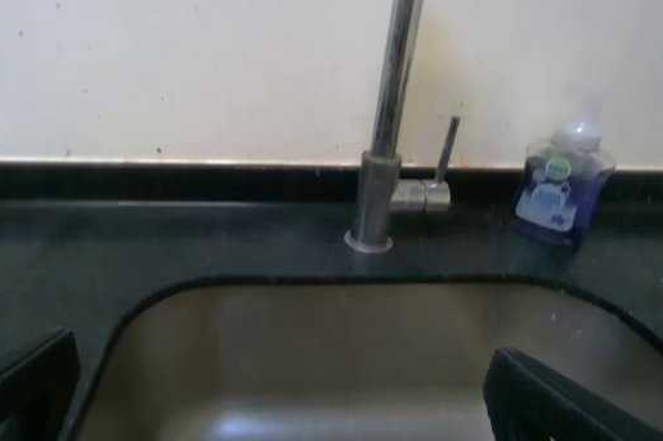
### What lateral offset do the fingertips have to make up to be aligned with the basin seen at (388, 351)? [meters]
right 0.065 meters

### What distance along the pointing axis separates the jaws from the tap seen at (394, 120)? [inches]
10.4 inches

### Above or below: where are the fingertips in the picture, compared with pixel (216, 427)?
above

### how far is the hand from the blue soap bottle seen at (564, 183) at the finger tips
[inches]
14.5 inches

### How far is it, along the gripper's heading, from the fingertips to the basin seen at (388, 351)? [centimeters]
12.8 centimeters

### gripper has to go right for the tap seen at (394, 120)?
yes

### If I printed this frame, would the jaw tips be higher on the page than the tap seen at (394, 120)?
no

